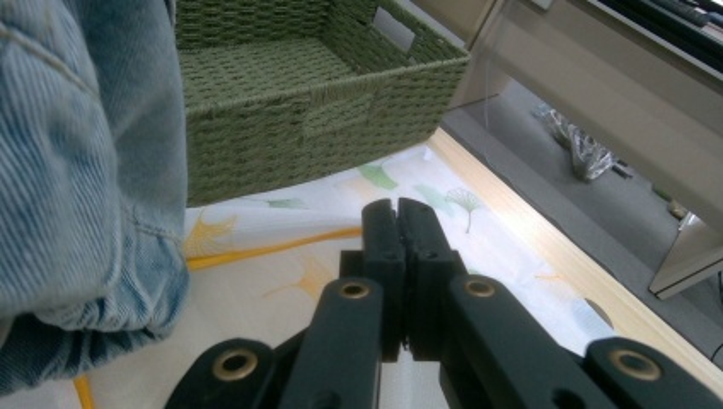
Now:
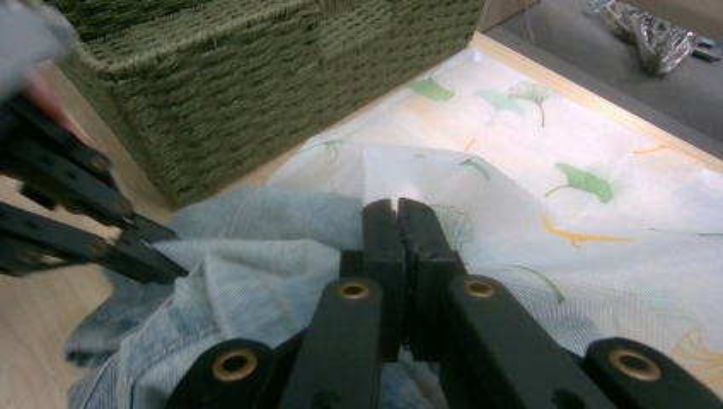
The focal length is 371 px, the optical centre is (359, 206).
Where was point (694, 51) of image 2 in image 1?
[614, 166]
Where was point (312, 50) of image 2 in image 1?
[296, 129]
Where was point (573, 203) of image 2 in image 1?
hidden
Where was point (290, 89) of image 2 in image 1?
[269, 157]
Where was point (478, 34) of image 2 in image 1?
[439, 130]
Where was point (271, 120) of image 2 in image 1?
[246, 180]
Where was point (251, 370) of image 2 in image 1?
on the gripper
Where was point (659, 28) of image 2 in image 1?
[588, 141]
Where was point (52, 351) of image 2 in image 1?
out of view
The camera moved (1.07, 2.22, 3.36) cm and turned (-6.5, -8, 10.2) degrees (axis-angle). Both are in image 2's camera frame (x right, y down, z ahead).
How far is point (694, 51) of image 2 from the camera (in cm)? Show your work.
Match in image 1: (614, 166)
Lens distortion: small
Without the rotation = (614, 166) rotated by (6.5, 8, -10.2) degrees = (690, 59)
Shift in y = 59 - 51 = 8 px, too small to triangulate
Depth ~ 157.3 cm
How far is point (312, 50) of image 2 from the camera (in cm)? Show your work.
Match in image 1: (296, 129)
Lens distortion: small
Without the rotation = (296, 129) rotated by (6.5, 8, -10.2) degrees = (331, 94)
Shift in y = 94 - 50 = 44 px
Pixels from centre = 94 - 206 = -112 px
Depth = (focal length * move down - pixels from centre * move ahead) / shift = (371 * 2.22 - (-112) * 3.36) / 44 = (823.62 - (-376.32)) / 44 = 1199.94 / 44 = 27.3 cm
